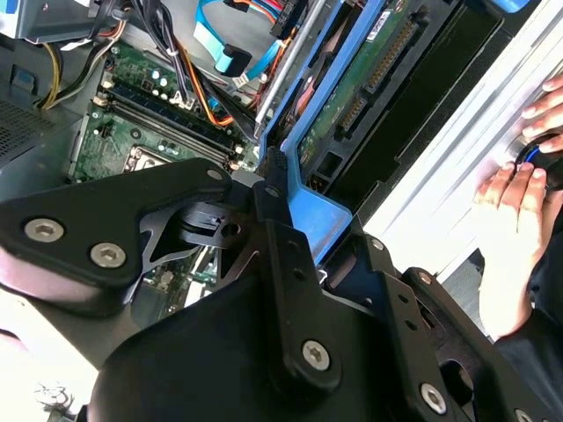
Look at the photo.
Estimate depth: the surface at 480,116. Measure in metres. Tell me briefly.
The range from the camera to the surface at 480,116 is 0.396 m.

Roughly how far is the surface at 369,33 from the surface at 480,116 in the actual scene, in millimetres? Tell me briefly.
Going straight from the surface at 369,33 to the surface at 480,116 covers 330 mm.

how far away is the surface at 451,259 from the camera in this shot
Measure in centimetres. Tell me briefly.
The z-distance from the camera to the surface at 451,259 is 50.0 cm.

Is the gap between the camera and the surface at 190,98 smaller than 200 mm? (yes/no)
No.

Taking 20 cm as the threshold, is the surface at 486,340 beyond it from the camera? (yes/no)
No.

